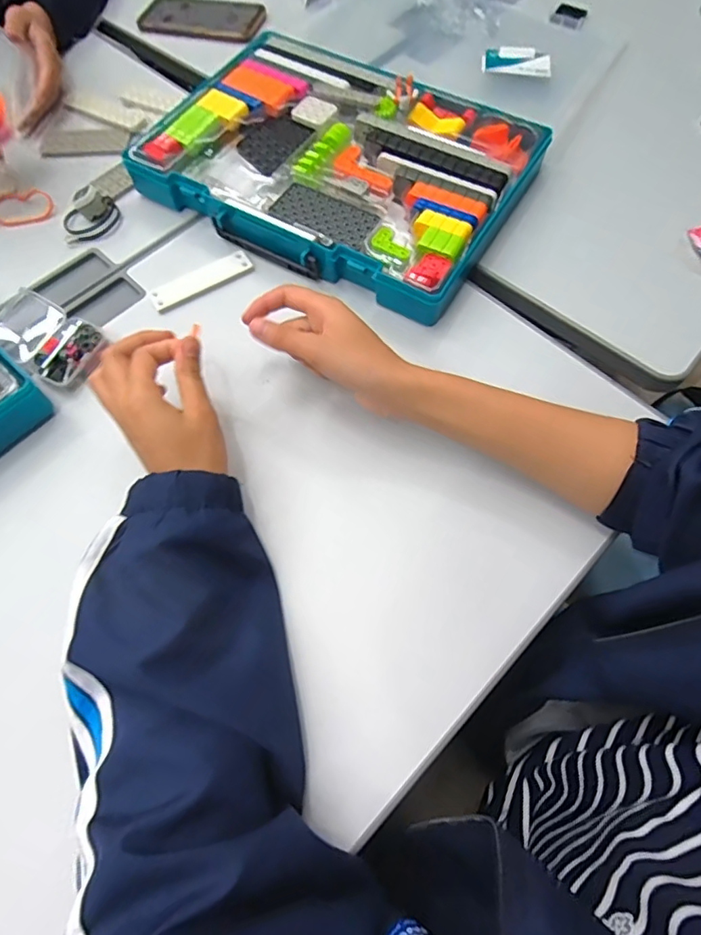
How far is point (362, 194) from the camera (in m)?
0.509
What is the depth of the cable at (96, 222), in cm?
53.0
